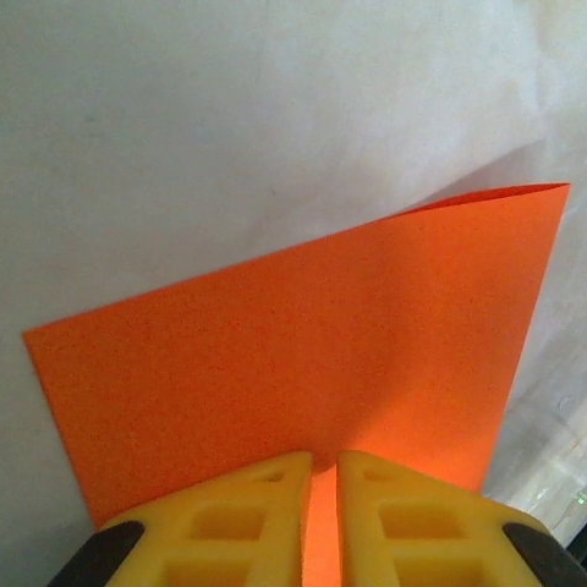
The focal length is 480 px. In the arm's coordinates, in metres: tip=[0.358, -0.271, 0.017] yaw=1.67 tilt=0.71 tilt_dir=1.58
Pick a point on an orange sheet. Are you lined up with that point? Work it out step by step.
Orange sheet: at (369, 336)
Going straight down, the gripper lands at: (318, 470)
Offset right in the image ≈ 0.011 m
Offset up in the image ≈ 0.027 m
Image right, in the arm's axes = (cos(yaw), sin(yaw)) = (cos(1.67), sin(1.67)) = (-0.099, 0.995)
Image up, in the arm's axes = (-sin(yaw), cos(yaw)) = (-0.995, -0.099)
Move = offset right × image right + offset up × image up = 0.011 × (-0.099, 0.995) + 0.027 × (-0.995, -0.099) = (-0.028, 0.008) m
New position = tip + move = (0.358, -0.271) + (-0.028, 0.008) = (0.330, -0.263) m
Length of the move = √((-0.028)² + 0.008²) = 0.029 m
Lined up (within 0.02 m)? 0.029 ≥ 0.02, so no
